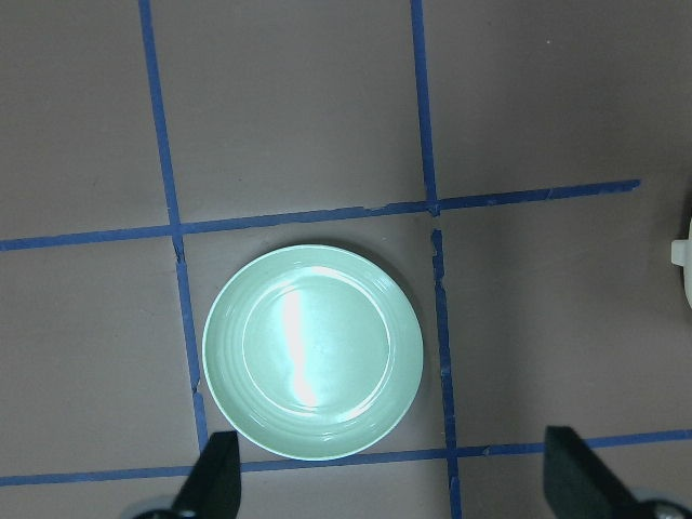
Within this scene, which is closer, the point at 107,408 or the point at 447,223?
the point at 447,223

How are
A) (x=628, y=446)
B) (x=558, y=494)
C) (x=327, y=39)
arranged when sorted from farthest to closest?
(x=628, y=446) > (x=327, y=39) > (x=558, y=494)

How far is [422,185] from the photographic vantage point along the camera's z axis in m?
0.461

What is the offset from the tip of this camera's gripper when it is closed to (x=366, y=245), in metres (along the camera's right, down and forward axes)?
(0.002, -0.070, 0.309)

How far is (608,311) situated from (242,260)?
34.8 cm

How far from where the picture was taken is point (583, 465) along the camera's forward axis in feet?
0.408

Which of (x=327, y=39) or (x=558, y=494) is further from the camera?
(x=327, y=39)

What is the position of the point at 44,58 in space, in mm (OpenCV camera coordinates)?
(-283, -185, 460)

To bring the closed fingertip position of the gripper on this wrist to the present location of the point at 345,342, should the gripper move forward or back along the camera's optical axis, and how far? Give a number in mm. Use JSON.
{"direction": "forward", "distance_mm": 319}

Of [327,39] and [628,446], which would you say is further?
[628,446]

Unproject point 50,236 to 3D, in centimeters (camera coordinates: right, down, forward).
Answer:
(-28.9, -2.2, 48.1)

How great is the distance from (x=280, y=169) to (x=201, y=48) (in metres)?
0.129

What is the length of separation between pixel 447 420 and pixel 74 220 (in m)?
0.408

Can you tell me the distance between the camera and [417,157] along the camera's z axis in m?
0.458

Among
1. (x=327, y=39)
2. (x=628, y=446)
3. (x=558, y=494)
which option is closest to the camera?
(x=558, y=494)

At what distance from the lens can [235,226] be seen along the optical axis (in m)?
0.473

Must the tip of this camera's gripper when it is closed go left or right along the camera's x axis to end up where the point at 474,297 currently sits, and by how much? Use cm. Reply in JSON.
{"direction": "right", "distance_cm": 10.5}

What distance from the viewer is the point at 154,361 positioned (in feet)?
1.616

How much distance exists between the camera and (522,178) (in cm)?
45.7

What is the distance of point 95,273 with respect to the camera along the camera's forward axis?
48.3 centimetres

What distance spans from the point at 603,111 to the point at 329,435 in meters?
0.394

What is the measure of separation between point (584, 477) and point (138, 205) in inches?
17.64

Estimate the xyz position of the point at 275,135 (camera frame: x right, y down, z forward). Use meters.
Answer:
(-0.070, -0.113, 0.461)

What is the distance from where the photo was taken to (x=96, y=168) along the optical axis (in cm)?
47.1

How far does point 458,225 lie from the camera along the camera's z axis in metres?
0.464

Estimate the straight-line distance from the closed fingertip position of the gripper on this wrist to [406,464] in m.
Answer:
0.368

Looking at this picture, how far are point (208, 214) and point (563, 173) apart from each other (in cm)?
33.1
